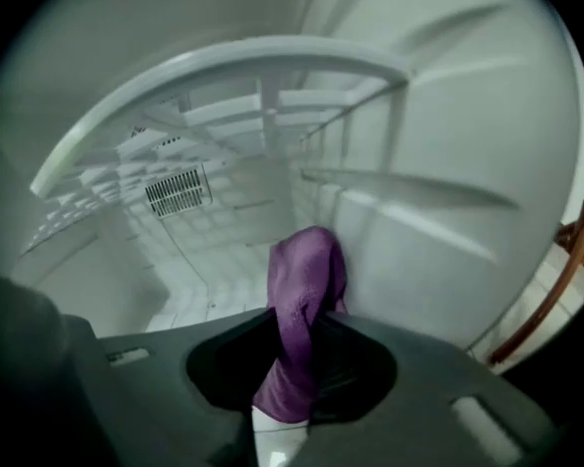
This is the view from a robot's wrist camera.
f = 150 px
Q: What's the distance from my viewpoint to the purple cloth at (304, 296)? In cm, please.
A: 9
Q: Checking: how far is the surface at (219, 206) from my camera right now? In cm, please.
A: 19
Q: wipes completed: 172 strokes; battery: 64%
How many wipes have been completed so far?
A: So far, 172 strokes have been completed.
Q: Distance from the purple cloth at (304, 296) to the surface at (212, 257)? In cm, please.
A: 19
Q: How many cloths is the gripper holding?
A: One cloth
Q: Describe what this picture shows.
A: A gripper is holding a purple cloth inside a white compartment with a rack and a vent, which looks like the inside of a fridge or freezer.
